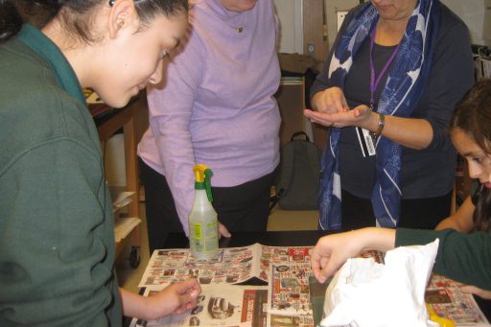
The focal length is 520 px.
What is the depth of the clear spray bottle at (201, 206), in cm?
120.9
